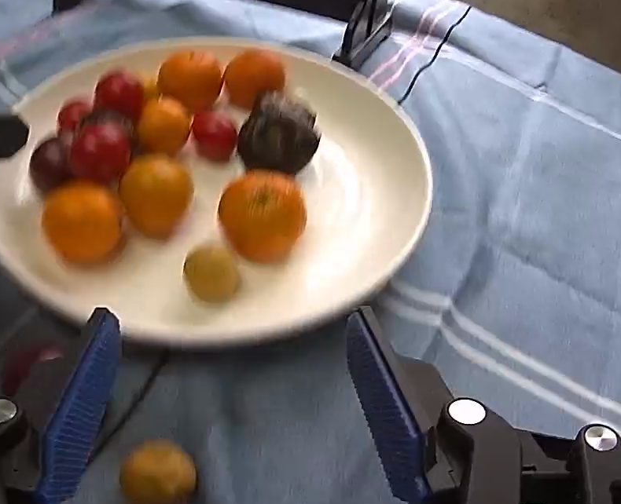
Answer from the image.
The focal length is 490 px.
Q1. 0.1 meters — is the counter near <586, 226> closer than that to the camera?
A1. No

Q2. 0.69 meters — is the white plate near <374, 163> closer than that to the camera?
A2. Yes

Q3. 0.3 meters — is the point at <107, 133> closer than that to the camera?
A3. Yes

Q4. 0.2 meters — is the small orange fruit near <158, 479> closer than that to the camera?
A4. Yes

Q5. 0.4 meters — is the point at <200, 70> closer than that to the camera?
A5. Yes

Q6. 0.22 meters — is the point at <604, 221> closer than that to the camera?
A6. No

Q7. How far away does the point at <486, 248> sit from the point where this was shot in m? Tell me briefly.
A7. I'd estimate 0.277 meters.

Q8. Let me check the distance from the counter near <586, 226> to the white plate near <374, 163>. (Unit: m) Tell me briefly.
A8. roughly 0.162 meters

